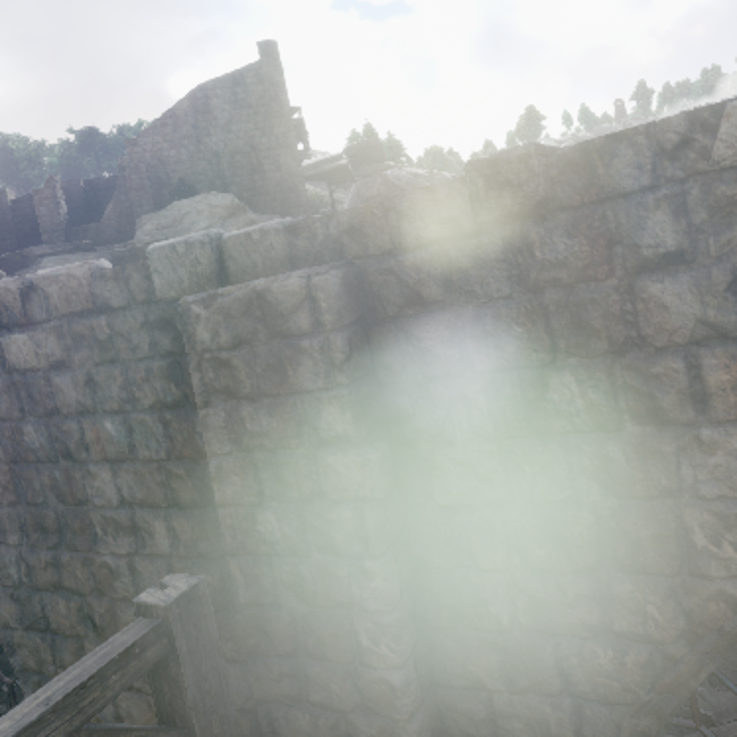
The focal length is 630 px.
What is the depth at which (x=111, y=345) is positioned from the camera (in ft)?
17.8

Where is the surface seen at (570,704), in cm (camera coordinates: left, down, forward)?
(-126, 203, 402)

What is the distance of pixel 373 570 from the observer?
4140mm

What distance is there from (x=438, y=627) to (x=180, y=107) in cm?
4234

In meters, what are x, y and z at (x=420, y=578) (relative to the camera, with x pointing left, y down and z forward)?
(-0.38, 1.37, 4.41)

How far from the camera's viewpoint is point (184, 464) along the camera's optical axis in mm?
5346

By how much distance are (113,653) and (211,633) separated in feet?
1.90

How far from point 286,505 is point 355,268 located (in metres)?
1.62

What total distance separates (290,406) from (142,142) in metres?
41.5

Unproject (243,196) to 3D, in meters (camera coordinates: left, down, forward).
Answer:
(8.00, -11.41, 41.51)

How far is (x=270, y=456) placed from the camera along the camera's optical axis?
4349mm

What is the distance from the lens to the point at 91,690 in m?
3.47

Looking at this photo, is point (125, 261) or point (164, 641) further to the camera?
point (125, 261)

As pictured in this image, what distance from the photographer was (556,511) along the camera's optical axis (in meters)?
3.75

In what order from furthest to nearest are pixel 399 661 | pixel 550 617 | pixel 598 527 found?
pixel 399 661
pixel 550 617
pixel 598 527

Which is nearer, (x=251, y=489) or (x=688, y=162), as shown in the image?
(x=688, y=162)

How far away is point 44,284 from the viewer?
5.70m

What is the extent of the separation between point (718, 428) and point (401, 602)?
2258 mm

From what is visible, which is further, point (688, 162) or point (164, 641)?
point (164, 641)

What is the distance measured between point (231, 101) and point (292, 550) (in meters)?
41.5

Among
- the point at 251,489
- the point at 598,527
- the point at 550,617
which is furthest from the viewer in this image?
the point at 251,489

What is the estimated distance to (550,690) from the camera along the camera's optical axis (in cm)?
407

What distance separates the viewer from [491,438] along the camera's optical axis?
384cm
